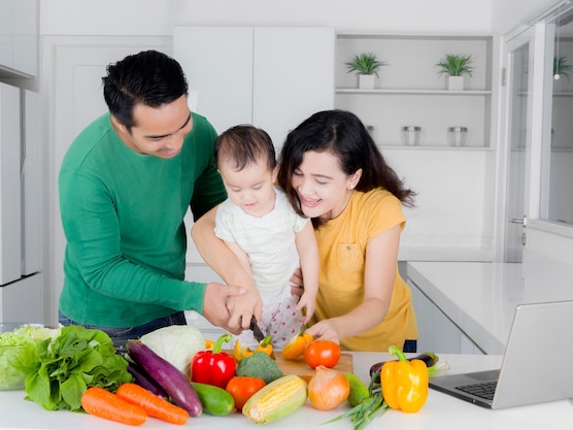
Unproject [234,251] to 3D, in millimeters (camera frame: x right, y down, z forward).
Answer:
(-150, 104, 2121)

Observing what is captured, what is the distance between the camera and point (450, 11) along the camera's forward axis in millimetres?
4945

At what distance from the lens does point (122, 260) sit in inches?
77.1

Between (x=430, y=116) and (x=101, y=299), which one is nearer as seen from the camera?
(x=101, y=299)

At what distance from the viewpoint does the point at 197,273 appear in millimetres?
4558

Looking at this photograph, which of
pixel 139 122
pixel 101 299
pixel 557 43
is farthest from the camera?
pixel 557 43

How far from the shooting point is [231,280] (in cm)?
201

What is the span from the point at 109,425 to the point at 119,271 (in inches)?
27.7

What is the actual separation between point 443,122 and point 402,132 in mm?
312

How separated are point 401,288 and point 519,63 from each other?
9.05 feet

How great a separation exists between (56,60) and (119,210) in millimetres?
3427

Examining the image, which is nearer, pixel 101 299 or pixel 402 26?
pixel 101 299

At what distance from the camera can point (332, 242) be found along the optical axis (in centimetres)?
213

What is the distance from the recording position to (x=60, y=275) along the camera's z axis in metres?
5.10

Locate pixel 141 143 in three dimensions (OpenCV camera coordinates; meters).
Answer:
(-0.36, -0.18, 1.82)

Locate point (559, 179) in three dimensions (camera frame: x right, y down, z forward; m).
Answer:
(1.45, -0.19, 3.94)

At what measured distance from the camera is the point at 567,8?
3759mm

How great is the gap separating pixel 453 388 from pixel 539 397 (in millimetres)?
164

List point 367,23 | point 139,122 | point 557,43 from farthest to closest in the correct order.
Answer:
point 367,23 > point 557,43 > point 139,122

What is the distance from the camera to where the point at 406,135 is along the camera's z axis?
4960 mm

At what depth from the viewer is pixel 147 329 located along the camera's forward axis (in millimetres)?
2195

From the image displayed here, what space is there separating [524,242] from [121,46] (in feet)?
9.62

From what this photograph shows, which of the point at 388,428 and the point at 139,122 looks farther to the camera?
the point at 139,122
